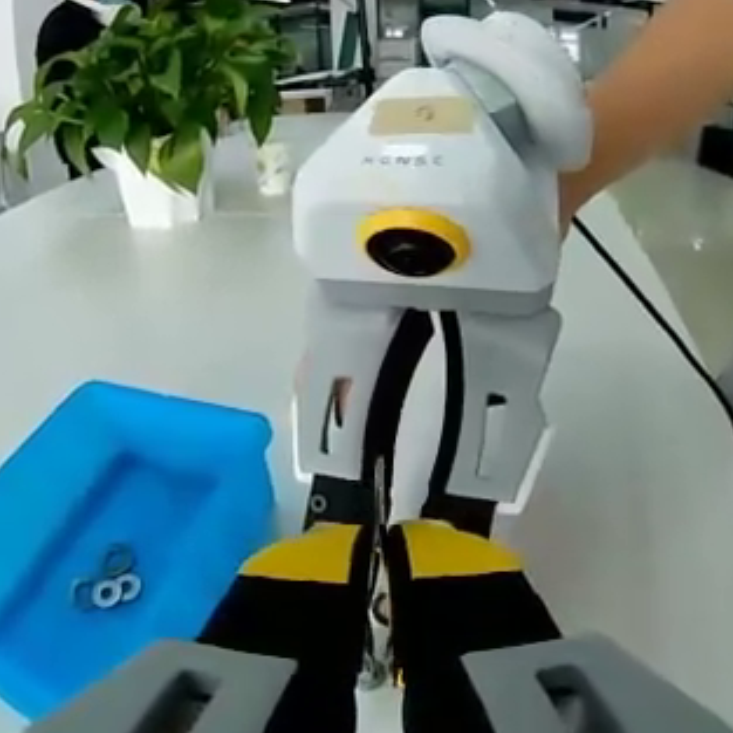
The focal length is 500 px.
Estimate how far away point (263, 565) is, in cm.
8.3
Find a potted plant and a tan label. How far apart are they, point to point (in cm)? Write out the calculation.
Potted plant: pixel (144, 99), depth ≈ 49.6 cm
Tan label: pixel (399, 113), depth ≈ 11.4 cm
Difference in the image plane ≈ 33.3 cm
Depth difference = 49.6 − 11.4 = 38.2 cm
Distance = √(difference in the image plane² + depth difference²) = √(33.3² + 38.2²) = 50.7 cm
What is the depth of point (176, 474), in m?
0.247
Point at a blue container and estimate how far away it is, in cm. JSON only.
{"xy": [139, 469], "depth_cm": 25.1}
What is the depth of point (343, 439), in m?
0.155
